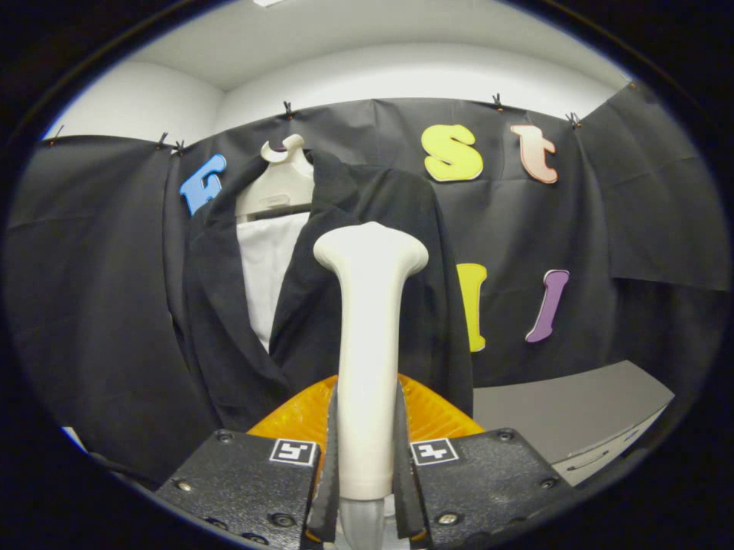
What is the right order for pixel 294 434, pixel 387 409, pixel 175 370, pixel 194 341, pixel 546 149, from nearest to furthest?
1. pixel 294 434
2. pixel 387 409
3. pixel 194 341
4. pixel 546 149
5. pixel 175 370

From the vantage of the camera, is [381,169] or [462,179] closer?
[381,169]

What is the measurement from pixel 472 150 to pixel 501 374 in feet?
2.87

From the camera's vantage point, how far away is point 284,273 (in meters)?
0.28

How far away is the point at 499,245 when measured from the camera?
0.66 meters

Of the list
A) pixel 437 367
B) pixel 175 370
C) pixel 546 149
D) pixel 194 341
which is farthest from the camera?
pixel 175 370

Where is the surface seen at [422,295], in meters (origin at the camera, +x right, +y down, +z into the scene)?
(0.061, 0.025, 0.266)

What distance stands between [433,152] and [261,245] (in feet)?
2.15

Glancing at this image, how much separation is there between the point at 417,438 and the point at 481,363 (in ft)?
2.50

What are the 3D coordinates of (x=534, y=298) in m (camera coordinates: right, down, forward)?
(0.540, 0.084, 0.656)

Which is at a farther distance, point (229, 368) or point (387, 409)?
point (229, 368)

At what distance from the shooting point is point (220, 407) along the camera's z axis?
293 mm

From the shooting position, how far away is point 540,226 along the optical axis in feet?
2.07

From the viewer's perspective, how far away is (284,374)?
27.3 cm

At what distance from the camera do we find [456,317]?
268mm

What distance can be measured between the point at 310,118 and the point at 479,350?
3.654 feet

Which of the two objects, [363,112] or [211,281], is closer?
[211,281]

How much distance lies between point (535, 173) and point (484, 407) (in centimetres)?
80.0

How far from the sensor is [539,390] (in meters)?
0.38

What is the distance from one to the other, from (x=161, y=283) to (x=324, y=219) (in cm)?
88.3

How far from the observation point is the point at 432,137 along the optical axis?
669 mm

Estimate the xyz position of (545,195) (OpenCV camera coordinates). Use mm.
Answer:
(593, -309, 615)

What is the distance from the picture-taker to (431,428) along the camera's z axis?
7.7cm
